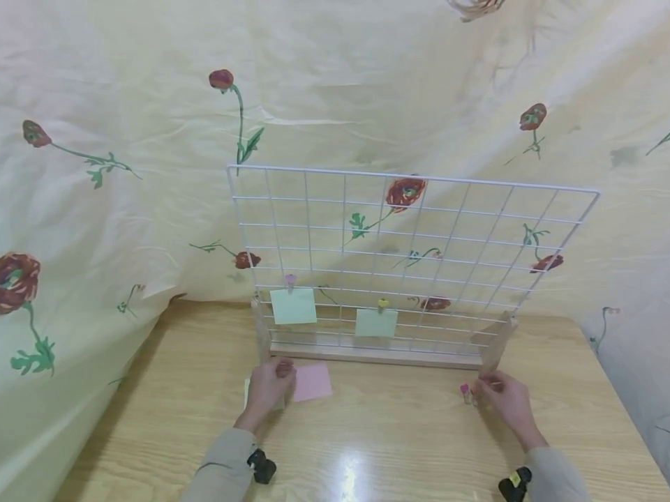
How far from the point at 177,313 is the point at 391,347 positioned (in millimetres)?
513

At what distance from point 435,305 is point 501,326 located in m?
0.187

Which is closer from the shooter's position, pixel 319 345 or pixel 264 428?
pixel 264 428

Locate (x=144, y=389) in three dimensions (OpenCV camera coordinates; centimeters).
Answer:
(-37.5, 30.3, 67.1)

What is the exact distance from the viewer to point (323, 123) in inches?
16.93

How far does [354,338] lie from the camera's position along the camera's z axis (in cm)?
71.2

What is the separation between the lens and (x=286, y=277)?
579 mm

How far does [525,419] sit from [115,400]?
0.739 meters

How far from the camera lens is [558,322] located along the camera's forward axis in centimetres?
76.0

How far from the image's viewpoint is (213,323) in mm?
787

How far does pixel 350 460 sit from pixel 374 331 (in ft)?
0.789

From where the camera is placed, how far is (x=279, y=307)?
1.955 feet

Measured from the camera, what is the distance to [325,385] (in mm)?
675

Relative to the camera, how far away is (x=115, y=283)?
1.860 feet

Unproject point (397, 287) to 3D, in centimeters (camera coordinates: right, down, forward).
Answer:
(14.4, 9.3, 75.0)

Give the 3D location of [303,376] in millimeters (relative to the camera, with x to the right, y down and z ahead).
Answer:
(-64, 287, 684)

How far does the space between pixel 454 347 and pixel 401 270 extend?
8.67 inches

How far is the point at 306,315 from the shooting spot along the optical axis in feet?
1.966

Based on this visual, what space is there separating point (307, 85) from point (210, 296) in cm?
61.1
